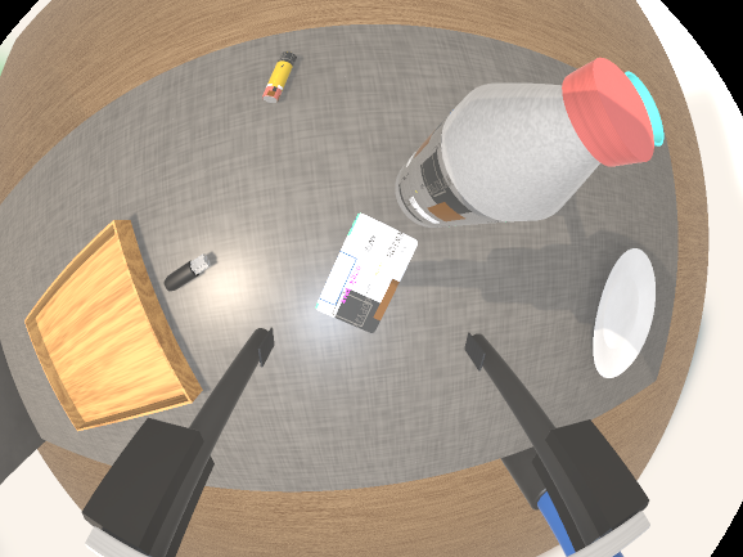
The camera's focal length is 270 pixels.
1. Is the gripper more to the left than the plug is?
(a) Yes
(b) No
(b) No
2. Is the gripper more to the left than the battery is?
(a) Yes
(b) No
(b) No
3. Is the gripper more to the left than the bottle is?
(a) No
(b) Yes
(b) Yes
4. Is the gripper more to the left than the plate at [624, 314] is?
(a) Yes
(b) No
(a) Yes
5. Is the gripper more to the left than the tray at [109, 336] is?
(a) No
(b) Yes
(a) No
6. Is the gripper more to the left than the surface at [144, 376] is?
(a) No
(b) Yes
(a) No
